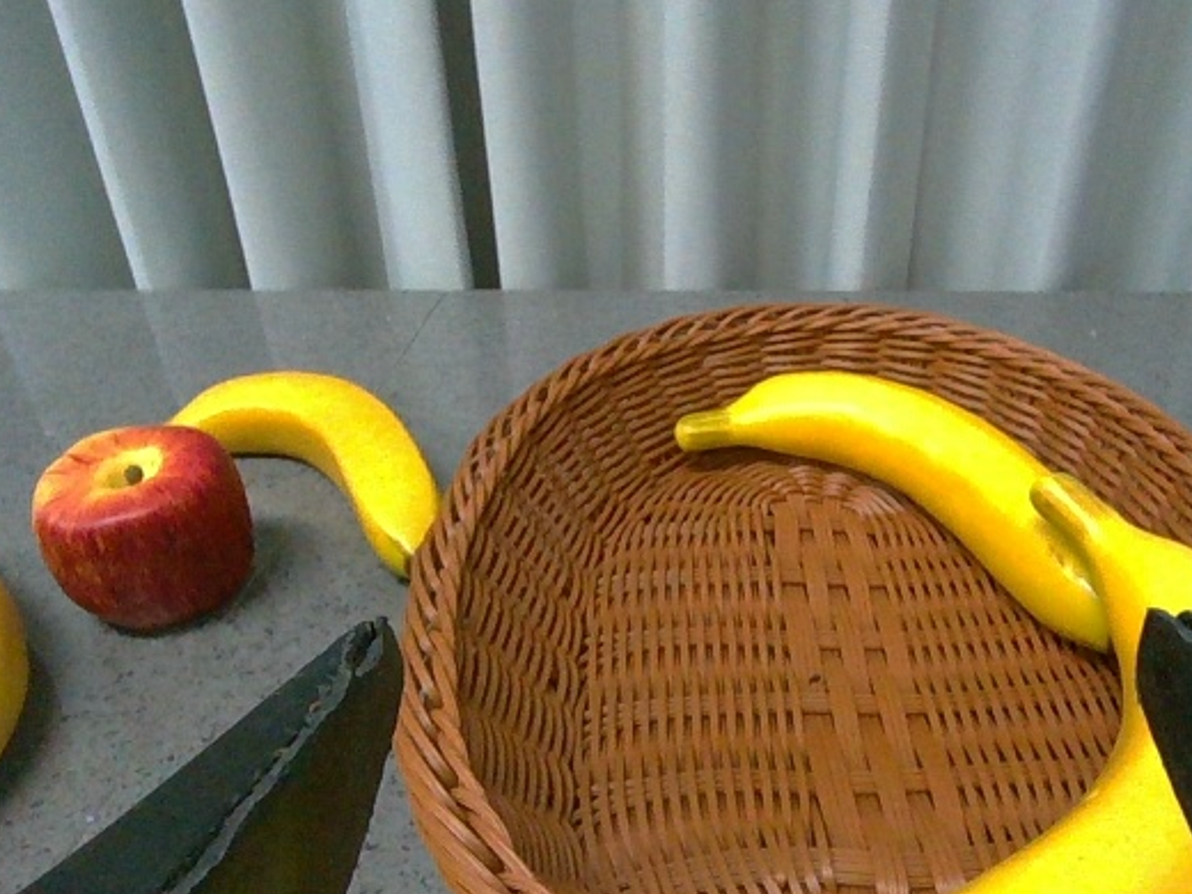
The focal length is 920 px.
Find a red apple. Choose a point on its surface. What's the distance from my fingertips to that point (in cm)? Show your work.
Where the fingertips would meet: at (740, 637), depth ≈ 10.0 cm
Red apple: at (140, 512), depth ≈ 30.7 cm
Forward = object depth - fingertip depth = 30.7 - 10.0 = 20.7 cm
Right of the fingertips ≈ -18.7 cm
Down from the fingertips ≈ 0.4 cm
Straight-line distance = √(forward² + right² + down²) = √(20.7² + (-18.7)² + 0.4²) = 27.9 cm
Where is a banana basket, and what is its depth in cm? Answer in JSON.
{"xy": [730, 714], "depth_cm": 28.4}
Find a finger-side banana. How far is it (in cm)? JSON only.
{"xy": [892, 432], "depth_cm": 36.7}
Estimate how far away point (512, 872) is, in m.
0.171
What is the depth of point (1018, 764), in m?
0.267
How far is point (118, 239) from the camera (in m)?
0.646
